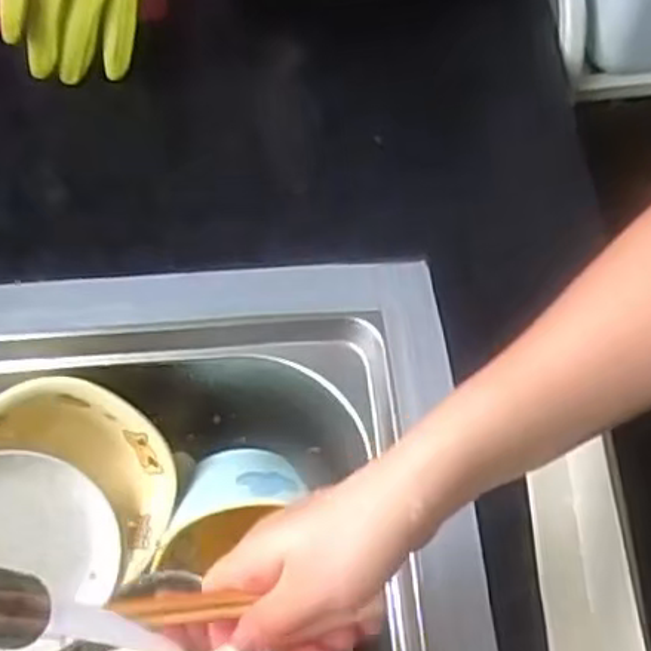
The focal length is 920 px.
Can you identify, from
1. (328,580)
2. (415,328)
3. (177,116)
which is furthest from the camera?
(177,116)

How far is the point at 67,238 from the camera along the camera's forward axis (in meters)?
0.639

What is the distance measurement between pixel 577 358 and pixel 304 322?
244 mm

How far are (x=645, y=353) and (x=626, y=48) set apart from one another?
42.8cm

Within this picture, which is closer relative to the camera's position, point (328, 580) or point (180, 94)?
point (328, 580)

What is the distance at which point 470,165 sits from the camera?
685 mm

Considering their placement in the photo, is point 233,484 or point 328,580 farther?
point 233,484

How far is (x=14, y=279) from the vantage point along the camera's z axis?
61.2cm

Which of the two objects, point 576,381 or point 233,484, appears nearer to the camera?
point 576,381

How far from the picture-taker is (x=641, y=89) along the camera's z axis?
2.500ft

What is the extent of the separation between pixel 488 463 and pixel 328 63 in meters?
0.401

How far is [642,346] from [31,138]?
0.461 m

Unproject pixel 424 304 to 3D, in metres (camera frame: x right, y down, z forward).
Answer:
(0.063, -0.013, 0.598)

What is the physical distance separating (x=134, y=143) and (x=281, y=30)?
14.9 cm

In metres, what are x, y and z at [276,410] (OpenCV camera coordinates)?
(-0.037, 0.062, 0.668)

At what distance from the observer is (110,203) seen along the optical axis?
2.151 feet

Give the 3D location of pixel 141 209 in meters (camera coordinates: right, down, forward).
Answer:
(-0.132, -0.083, 0.655)

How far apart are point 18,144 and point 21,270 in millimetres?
103

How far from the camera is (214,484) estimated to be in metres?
0.623

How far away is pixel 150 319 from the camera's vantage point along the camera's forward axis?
598 mm

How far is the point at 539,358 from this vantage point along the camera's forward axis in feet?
1.294

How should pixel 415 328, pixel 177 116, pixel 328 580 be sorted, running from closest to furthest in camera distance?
pixel 328 580, pixel 415 328, pixel 177 116

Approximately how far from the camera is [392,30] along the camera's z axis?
70.1 cm
